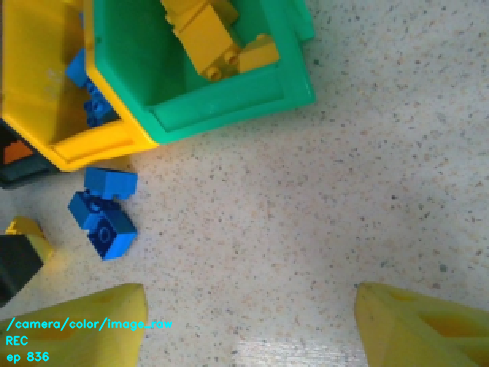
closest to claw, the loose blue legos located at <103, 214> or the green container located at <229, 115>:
the green container
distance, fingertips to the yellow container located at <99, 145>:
20.3 cm
